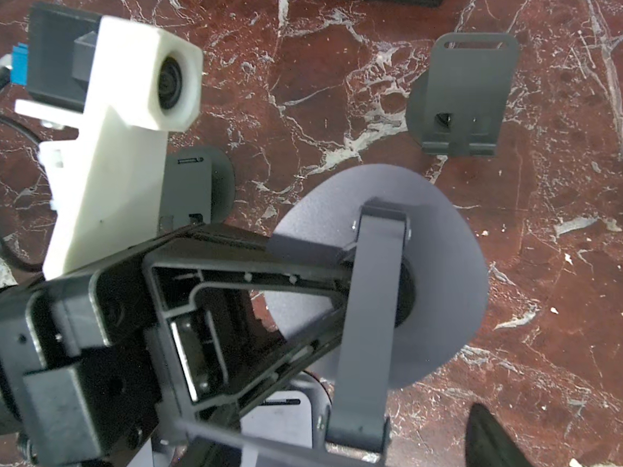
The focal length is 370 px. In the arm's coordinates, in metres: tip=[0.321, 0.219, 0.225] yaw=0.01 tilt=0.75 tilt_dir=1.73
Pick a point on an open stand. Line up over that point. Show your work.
Open stand: pixel (462, 96)
Where the gripper would land: (356, 415)
Offset right in the picture ≈ 0.062 m
Offset up in the picture ≈ 0.175 m
Picture right, in the arm's axes = (cos(yaw), sin(yaw)) = (cos(0.01), sin(0.01)) = (1.000, 0.010)
Picture up, in the arm's axes = (-sin(yaw), cos(yaw)) = (-0.010, 1.000)
Move = offset right × picture right + offset up × picture up = 0.062 × (1.000, 0.010) + 0.175 × (-0.010, 1.000) = (0.060, 0.176) m
Target = tip + move = (0.321, 0.219) + (0.060, 0.176) = (0.381, 0.395) m
Distance to move = √(0.060² + 0.176²) = 0.186 m
Lined up already (within 0.02 m)? 0.186 ≥ 0.02, so no
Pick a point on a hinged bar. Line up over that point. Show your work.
Hinged bar: pixel (369, 322)
Where the gripper would land: (356, 415)
Offset right in the picture ≈ 0.003 m
Offset up in the picture ≈ 0.023 m
Picture right, in the arm's axes = (cos(yaw), sin(yaw)) = (cos(0.01), sin(0.01)) = (1.000, 0.010)
Picture up, in the arm's axes = (-sin(yaw), cos(yaw)) = (-0.010, 1.000)
Move = offset right × picture right + offset up × picture up = 0.003 × (1.000, 0.010) + 0.023 × (-0.010, 1.000) = (0.003, 0.023) m
Target = tip + move = (0.321, 0.219) + (0.003, 0.023) = (0.324, 0.242) m
Distance to move = √(0.003² + 0.023²) = 0.023 m
Lined up already (within 0.02 m)? 0.023 ≥ 0.02, so no
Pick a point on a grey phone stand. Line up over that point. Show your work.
Grey phone stand: pixel (447, 259)
Where the gripper would land: (356, 415)
Offset right in the picture ≈ 0.031 m
Offset up in the picture ≈ 0.045 m
Picture right, in the arm's axes = (cos(yaw), sin(yaw)) = (cos(0.01), sin(0.01)) = (1.000, 0.010)
Picture up, in the arm's axes = (-sin(yaw), cos(yaw)) = (-0.010, 1.000)
Move = offset right × picture right + offset up × picture up = 0.031 × (1.000, 0.010) + 0.045 × (-0.010, 1.000) = (0.031, 0.045) m
Target = tip + move = (0.321, 0.219) + (0.031, 0.045) = (0.352, 0.264) m
Distance to move = √(0.031² + 0.045²) = 0.055 m
Lined up already (within 0.02 m)? 0.055 ≥ 0.02, so no
